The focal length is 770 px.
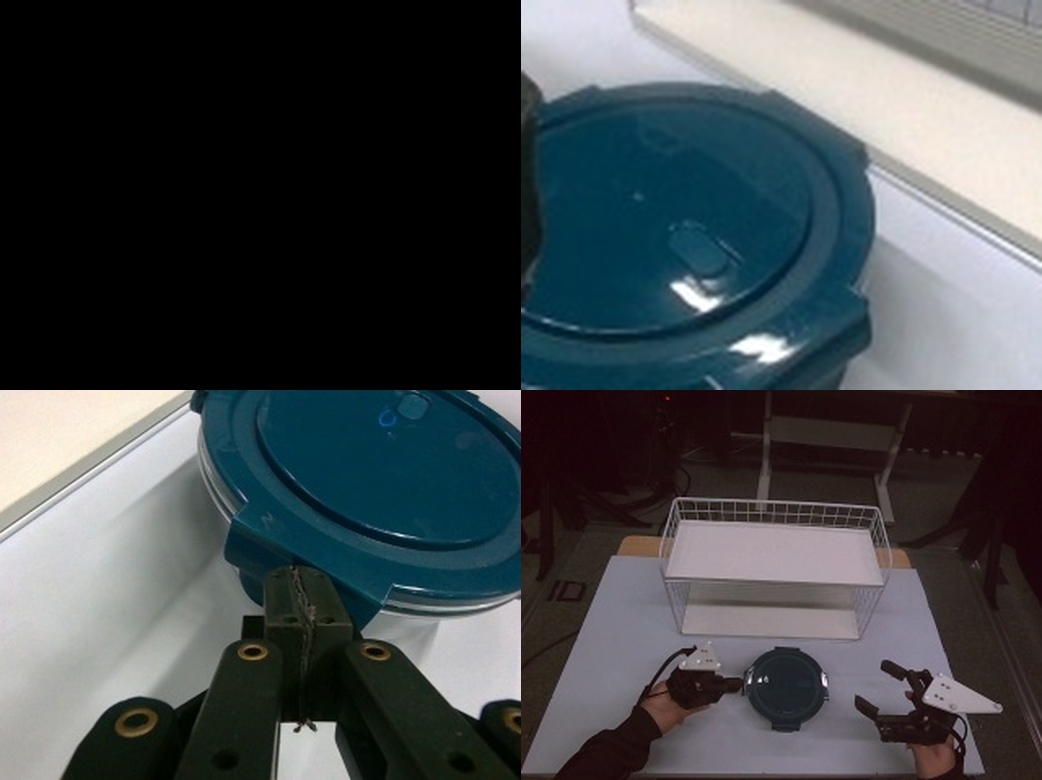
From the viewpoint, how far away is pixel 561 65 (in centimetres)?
45.2

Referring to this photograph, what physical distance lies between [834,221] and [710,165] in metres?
0.048

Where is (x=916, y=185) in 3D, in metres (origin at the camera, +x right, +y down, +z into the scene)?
(0.060, -0.005, 0.351)

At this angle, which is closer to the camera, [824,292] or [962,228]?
[824,292]

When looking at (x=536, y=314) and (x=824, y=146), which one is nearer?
(x=536, y=314)

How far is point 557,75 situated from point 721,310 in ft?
0.918

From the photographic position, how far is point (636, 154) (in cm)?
26.2

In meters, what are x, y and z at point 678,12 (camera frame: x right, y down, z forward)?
(-0.065, -0.115, 0.473)

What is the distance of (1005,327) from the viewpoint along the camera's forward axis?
0.965 ft

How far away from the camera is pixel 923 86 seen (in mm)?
398

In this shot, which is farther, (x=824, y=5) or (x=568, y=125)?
(x=824, y=5)

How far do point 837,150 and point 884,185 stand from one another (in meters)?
0.097

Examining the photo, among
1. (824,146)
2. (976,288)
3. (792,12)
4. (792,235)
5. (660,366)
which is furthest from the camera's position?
(792,12)

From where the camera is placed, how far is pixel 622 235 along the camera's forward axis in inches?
9.09

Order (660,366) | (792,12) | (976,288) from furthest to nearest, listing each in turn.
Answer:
1. (792,12)
2. (976,288)
3. (660,366)

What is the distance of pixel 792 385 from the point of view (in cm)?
19.8

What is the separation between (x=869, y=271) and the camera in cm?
31.8

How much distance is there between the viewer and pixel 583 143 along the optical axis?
0.880ft

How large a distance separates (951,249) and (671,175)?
13.3 centimetres

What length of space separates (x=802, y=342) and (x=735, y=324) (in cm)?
1.8

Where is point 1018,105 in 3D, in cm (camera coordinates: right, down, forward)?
(11.8, -4.5, 38.2)

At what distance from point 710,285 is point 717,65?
0.781 ft

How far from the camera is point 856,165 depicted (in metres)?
0.260
